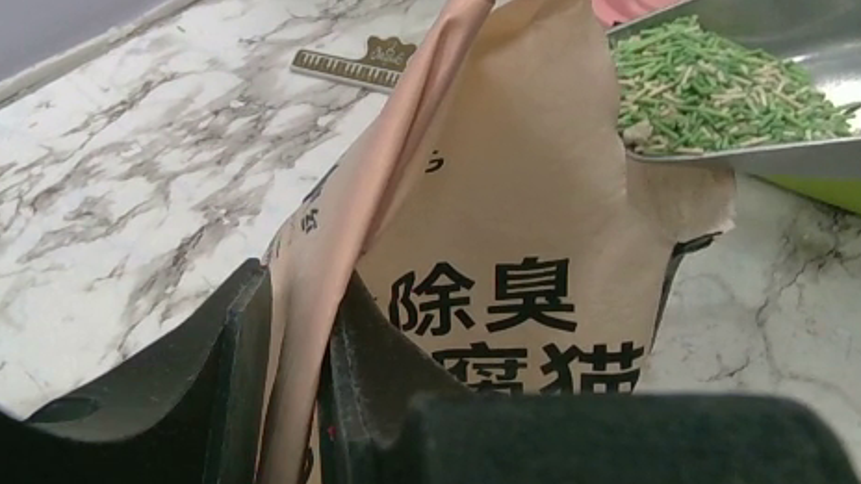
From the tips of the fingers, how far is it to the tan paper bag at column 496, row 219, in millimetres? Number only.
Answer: 52
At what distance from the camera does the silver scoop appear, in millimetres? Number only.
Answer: 226
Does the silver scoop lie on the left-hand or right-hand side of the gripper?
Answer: right
